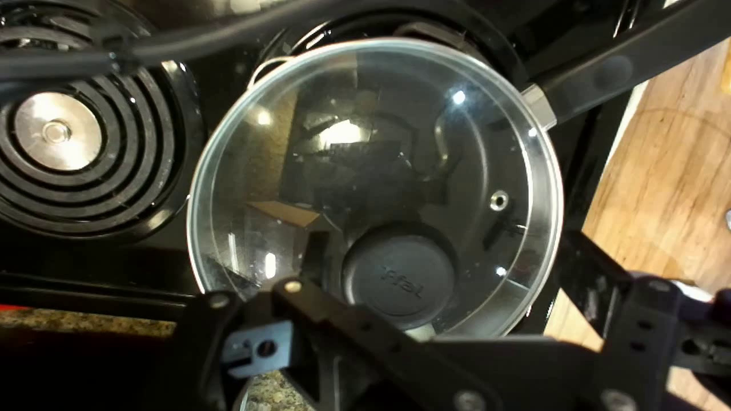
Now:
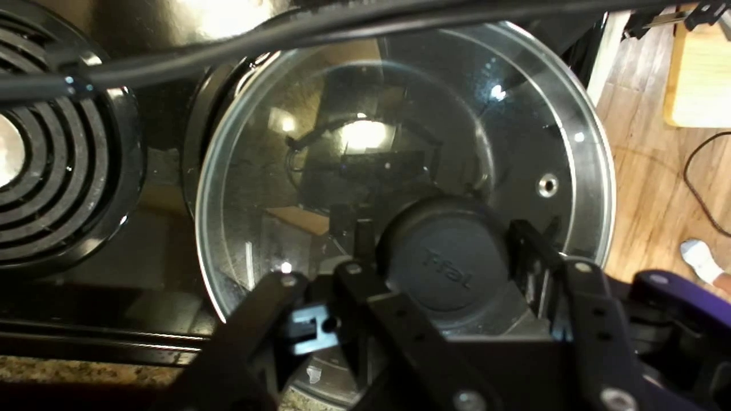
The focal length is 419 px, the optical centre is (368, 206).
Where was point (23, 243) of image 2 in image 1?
[103, 217]
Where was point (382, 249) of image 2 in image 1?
moved
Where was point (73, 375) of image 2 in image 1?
[145, 329]
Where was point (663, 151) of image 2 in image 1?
[717, 114]
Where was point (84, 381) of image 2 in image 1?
[153, 334]
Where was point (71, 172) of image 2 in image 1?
[142, 154]
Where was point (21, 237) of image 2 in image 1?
[101, 212]
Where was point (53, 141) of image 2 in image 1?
[125, 126]
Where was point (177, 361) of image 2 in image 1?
hidden
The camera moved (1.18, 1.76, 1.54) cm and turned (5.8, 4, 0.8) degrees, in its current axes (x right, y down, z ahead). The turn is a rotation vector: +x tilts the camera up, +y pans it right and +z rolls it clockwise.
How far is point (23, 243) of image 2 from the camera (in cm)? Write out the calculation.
Same point in image 1: (103, 217)
Lens distortion: small
With the camera's turn undone = (103, 217) rotated by (-5.8, -4, -0.8) degrees = (58, 265)
Disparity in x = 58 - 23 = 35 px
Pixels from centre = 58 - 368 = -310 px
Depth = (focal length * move right - pixels from centre * move ahead) / disparity = (419 * 1.18 - (-310) * 1.54) / 35 = (494.42 - (-477.4)) / 35 = 971.82 / 35 = 27.8 cm
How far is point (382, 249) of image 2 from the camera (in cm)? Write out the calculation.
Same point in image 1: it moved, so can't triangulate
Depth ≈ 15.5 cm
